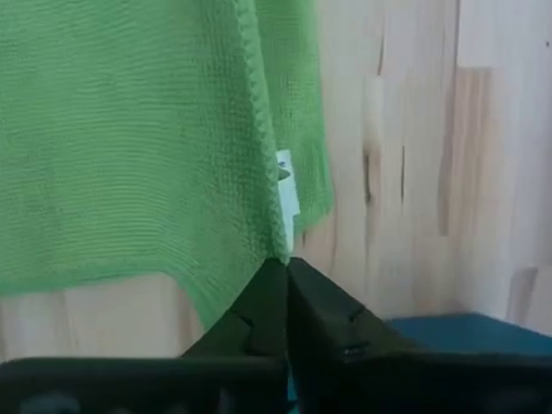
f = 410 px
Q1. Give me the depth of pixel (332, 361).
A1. 6.3 cm

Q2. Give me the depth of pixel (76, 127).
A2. 15.8 cm

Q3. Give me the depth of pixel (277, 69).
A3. 18.2 cm

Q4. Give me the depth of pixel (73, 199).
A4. 16.3 cm

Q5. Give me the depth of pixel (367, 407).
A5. 5.1 cm

